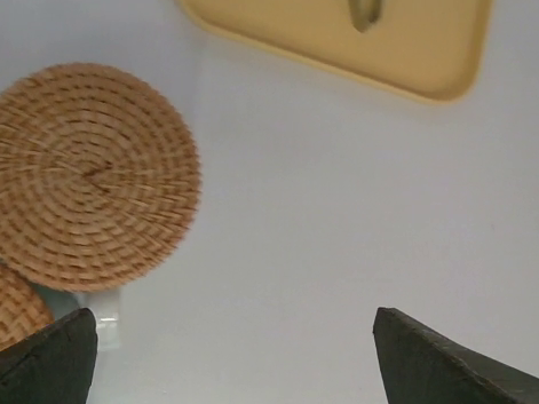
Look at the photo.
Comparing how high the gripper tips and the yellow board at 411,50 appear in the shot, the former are lower.
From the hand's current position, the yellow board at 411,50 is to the right.
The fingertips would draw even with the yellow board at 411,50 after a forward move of 25.4 cm.
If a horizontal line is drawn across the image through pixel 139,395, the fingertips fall above it.
